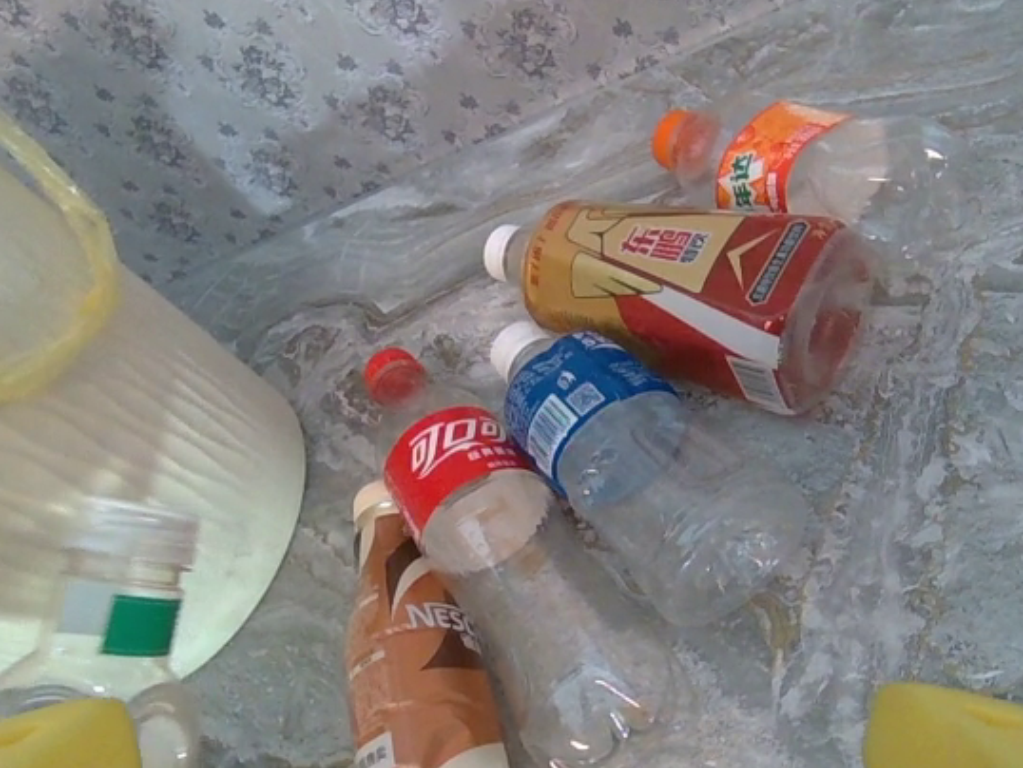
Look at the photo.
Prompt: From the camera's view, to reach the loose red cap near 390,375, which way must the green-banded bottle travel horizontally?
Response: right

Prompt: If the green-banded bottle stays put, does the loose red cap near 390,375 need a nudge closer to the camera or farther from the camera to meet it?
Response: closer

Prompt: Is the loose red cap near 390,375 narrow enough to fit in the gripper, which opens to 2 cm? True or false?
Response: False.

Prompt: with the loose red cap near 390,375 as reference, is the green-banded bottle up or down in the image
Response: down

